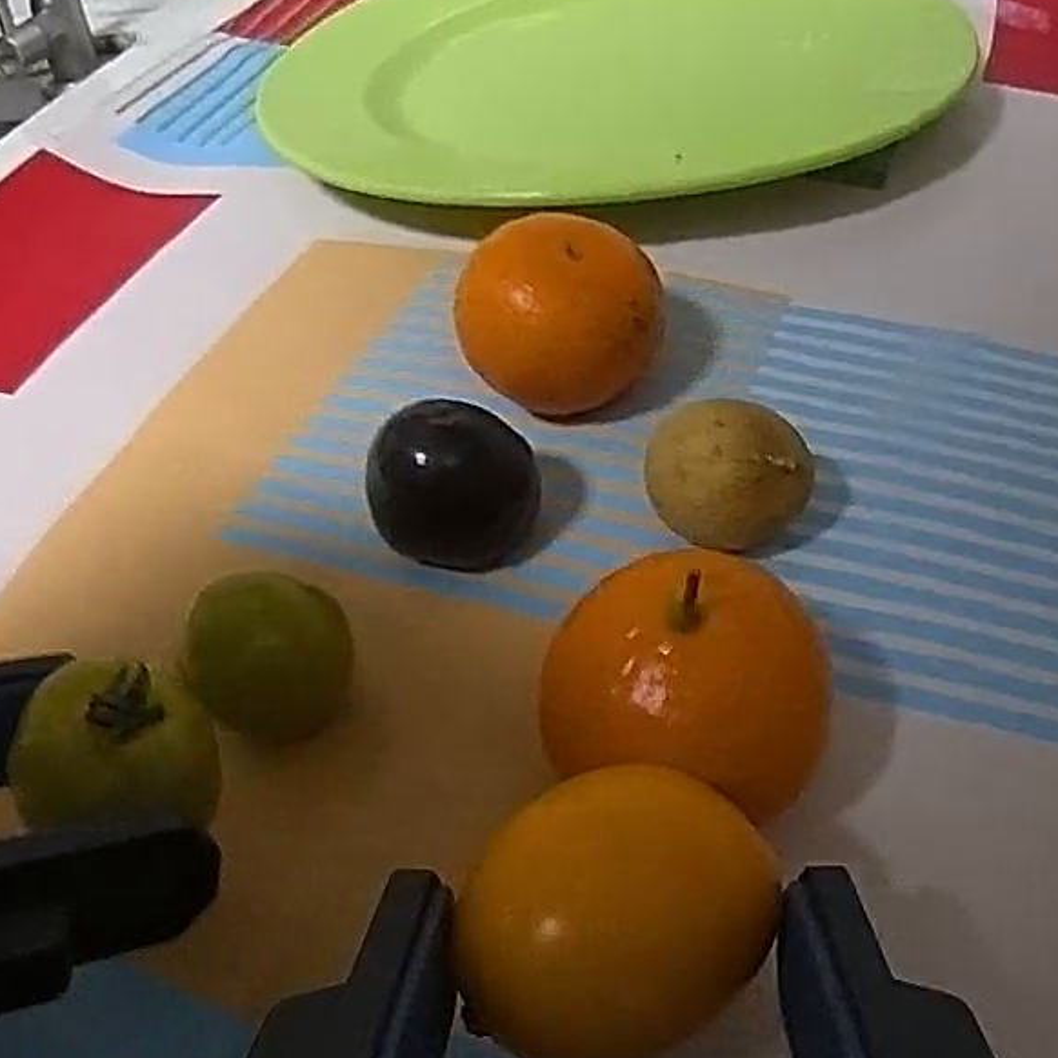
Suppose a haze effect is added that grows stronger toward the bottom of the picture; which of the orange seen at (624,902) or the small yellow fruit seen at (726,468) looks hazier?
1) the orange 2) the small yellow fruit
1

If someone viewed this photo upside down, would the dark fruit seen at (453,484) look lower than the orange seen at (624,902) to them?
1) no 2) yes
2

If the small yellow fruit seen at (726,468) were shoved sideways into the dark fruit seen at (453,484), which side of the small yellow fruit seen at (726,468) would take the hit, right or left, as the camera sees it?
1) left 2) right
1

Counting the dark fruit seen at (453,484) and the small yellow fruit seen at (726,468), how many lie further left in the image than the small yellow fruit seen at (726,468): one or none?
1) none 2) one
2

